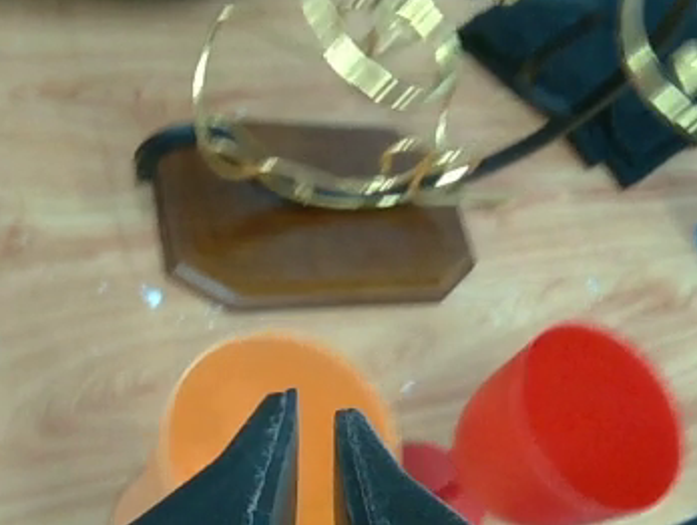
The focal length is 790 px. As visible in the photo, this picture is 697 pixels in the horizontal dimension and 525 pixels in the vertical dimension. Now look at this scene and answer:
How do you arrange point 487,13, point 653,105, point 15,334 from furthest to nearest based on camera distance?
point 487,13
point 15,334
point 653,105

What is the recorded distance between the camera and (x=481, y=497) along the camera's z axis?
1.151ft

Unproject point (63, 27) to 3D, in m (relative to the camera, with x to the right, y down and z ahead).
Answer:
(-0.189, -0.155, 0.523)

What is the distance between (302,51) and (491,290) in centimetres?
22.6

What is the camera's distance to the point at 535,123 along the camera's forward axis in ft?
2.180

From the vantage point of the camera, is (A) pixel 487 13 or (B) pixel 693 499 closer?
(B) pixel 693 499

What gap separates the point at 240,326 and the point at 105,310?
0.259ft

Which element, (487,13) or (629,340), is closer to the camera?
(629,340)

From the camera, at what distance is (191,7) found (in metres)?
0.577

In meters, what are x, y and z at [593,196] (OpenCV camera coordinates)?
(0.197, -0.052, 0.649)

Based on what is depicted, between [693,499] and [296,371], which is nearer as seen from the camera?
[296,371]

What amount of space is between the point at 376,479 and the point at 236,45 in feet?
1.691

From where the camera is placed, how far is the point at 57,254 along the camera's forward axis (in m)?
0.442

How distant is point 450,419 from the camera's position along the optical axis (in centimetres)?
49.2

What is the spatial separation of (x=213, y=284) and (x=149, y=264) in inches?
1.60

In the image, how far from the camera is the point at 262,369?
0.281 m

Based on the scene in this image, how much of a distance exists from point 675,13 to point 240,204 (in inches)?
10.38

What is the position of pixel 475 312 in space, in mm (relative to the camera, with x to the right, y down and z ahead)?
(86, 35, 541)

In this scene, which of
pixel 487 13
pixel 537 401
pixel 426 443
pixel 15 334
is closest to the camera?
pixel 537 401

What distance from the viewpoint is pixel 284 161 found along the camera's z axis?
1.661ft

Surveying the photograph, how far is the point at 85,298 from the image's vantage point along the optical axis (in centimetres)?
43.6

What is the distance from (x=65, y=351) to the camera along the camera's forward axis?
417mm

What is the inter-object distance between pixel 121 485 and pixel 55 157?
20.4 cm
